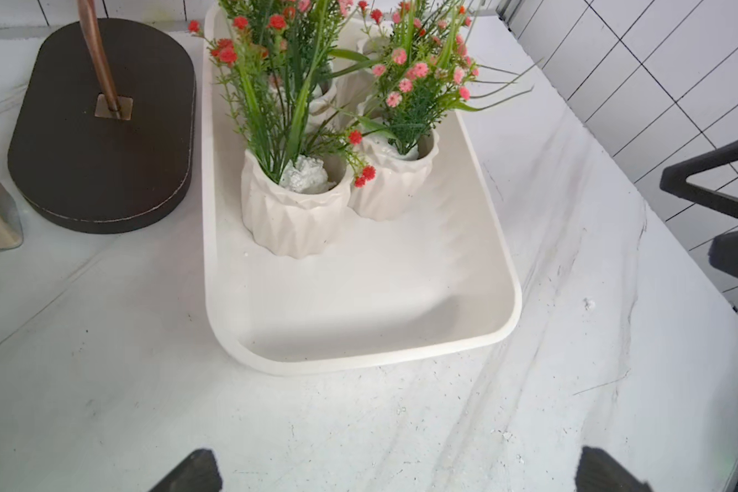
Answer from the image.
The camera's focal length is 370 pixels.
> How far is it, along the gripper's heading, from the fingertips to the storage box at (x=359, y=294) (centimeters)?
23 cm
> You're trying to reach the storage box at (x=359, y=294). Move left or right?
Left
